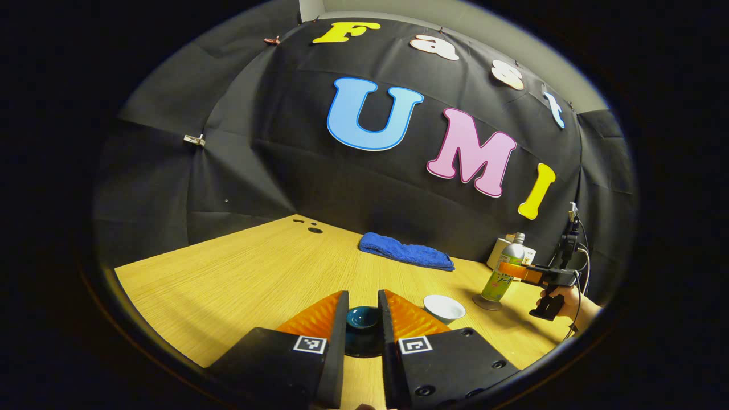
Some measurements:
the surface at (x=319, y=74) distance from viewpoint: 544 mm
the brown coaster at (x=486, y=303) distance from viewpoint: 336 mm
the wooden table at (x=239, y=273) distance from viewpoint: 238 mm
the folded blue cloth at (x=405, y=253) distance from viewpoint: 629 mm
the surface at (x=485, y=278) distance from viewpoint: 557 mm
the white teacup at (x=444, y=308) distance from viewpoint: 254 mm
